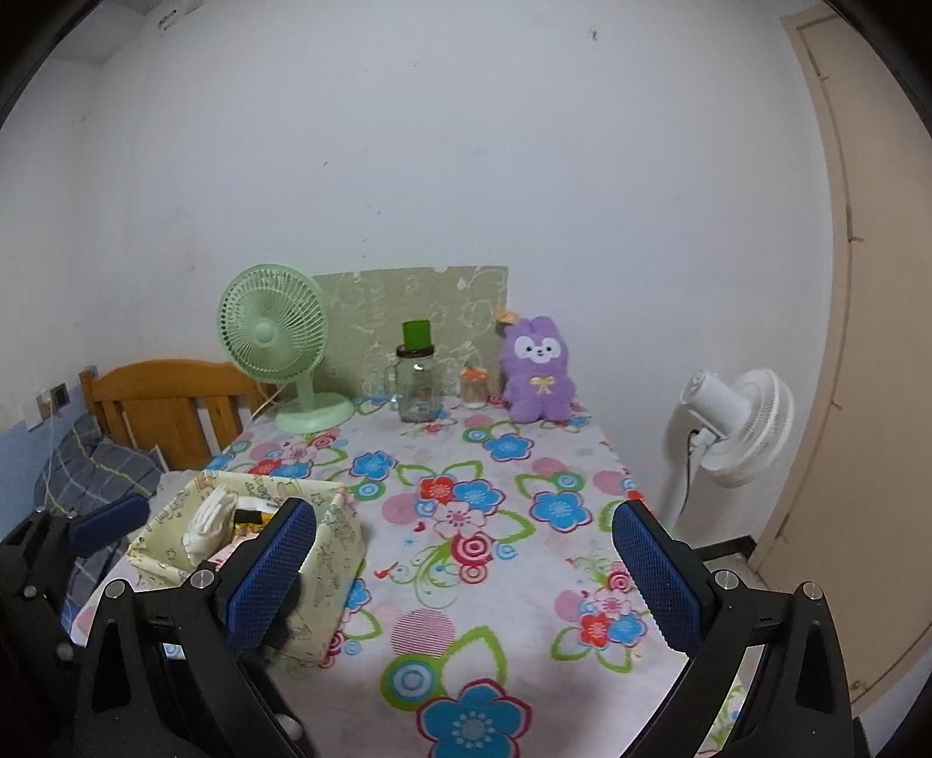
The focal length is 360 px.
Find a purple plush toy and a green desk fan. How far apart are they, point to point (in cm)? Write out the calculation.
Purple plush toy: at (535, 356), depth: about 66.3 cm
Green desk fan: at (273, 322), depth: about 51.6 cm
Difference across the image: about 44.6 cm
Depth difference = 66.3 - 51.6 = 14.7 cm
Straight-line distance = sqrt(difference across the image^2 + depth difference^2) = sqrt(44.6^2 + 14.7^2) = 47.0 cm
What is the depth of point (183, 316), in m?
0.723
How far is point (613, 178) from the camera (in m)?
0.616
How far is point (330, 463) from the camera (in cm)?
54.0
